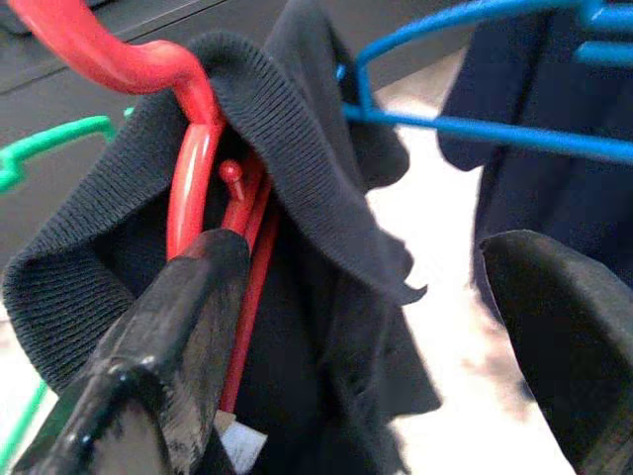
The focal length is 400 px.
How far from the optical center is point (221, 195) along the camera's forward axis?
108mm

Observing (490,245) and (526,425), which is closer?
(490,245)

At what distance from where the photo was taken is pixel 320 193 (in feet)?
0.35

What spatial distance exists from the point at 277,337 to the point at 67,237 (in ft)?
0.26

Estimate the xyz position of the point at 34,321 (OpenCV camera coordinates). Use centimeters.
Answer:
(-6.2, 2.0, 8.8)

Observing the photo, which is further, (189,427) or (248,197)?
(248,197)

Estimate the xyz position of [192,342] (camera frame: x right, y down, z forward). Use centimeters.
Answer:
(-1.9, 1.7, 6.2)

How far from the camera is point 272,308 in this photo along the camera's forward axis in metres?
0.14

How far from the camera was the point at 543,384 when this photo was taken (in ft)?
0.26

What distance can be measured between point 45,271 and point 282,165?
6.0cm

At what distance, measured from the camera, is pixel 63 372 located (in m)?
0.09

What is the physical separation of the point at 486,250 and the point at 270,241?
0.204 feet

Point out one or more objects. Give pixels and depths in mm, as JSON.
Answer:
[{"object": "black knitted garment", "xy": [298, 198], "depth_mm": 105}]

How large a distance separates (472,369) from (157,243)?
2.589 feet

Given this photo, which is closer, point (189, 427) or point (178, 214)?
point (189, 427)

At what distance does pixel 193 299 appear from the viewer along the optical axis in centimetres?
6.5

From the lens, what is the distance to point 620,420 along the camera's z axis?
5.9 centimetres

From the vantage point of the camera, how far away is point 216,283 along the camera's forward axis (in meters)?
0.07
